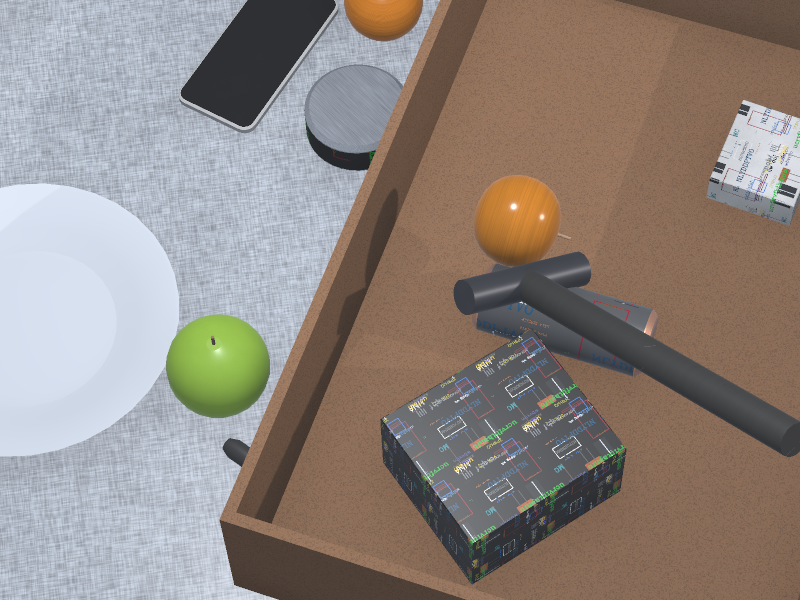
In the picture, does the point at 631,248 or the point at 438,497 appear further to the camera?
the point at 631,248

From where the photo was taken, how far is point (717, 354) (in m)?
1.75

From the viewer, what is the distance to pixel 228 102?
73.31 inches

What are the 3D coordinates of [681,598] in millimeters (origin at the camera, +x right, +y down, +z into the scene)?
(204, 216, 1651)

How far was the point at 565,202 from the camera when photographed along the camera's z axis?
5.955ft

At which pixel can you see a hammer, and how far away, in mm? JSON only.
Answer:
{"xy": [626, 343], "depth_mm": 1602}

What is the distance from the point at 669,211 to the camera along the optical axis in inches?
71.21

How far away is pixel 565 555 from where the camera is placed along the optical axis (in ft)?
5.47

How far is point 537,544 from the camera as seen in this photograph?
1.67m

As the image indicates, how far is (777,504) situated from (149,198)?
1.814ft

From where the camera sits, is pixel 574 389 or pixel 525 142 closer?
pixel 574 389

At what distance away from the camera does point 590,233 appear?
1.80 metres

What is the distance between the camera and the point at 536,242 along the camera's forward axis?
1.70m

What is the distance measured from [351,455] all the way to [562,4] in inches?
17.68

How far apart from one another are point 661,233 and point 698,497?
22.8 centimetres

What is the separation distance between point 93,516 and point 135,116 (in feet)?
1.17

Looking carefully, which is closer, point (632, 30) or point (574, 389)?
point (574, 389)

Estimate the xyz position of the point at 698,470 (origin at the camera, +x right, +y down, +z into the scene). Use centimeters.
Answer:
(22.3, 12.7, 169.9)
